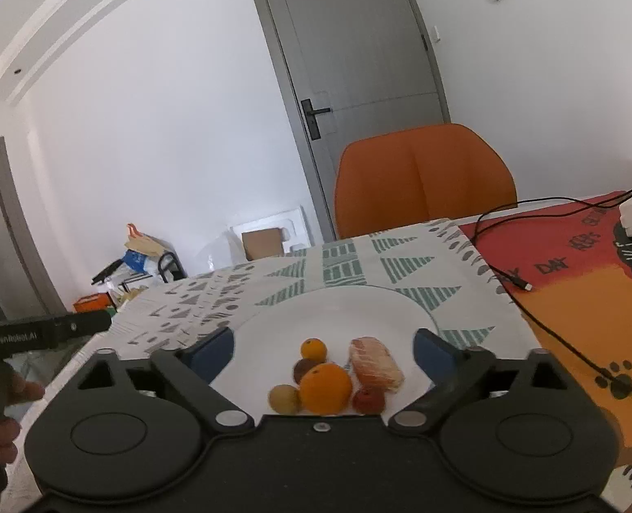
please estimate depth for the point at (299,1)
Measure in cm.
127.2
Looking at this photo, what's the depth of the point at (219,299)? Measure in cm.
46.9
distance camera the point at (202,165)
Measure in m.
1.704
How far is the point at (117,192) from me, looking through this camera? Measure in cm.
178.7
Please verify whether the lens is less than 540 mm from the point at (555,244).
yes
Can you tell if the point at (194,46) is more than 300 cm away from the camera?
no
